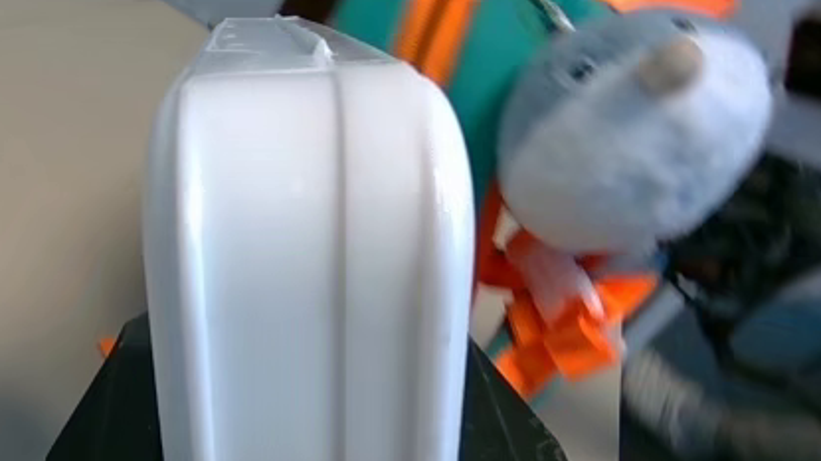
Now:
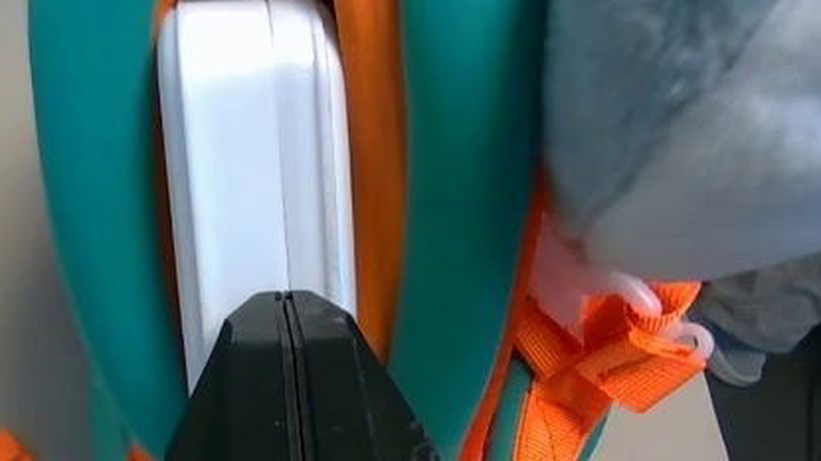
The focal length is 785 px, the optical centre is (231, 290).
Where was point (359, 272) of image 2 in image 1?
hidden
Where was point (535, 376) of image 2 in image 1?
[514, 344]
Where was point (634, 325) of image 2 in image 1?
[580, 313]
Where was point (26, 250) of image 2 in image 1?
hidden
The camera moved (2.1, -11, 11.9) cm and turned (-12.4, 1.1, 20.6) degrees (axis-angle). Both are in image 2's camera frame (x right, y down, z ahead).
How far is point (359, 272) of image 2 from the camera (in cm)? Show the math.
Match in image 1: hidden, so can't triangulate
Estimated depth: about 13.2 cm
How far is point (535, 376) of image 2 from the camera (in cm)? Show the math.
Match in image 1: (514, 344)
Lens distortion: small
Corrected for the turn = (514, 344) rotated by (12.4, -1.1, -20.6) degrees = (474, 74)
Shift in y = 74 - 376 = -302 px
Pixels from centre = 74 - 290 = -216 px
Depth = (focal length * move down - pixels from centre * move ahead) / shift = (785 * (-11) - (-216) * 11.9) / (-302) = (-8635 - (-2570.4)) / (-302) = -6064.6 / (-302) = 20.1 cm
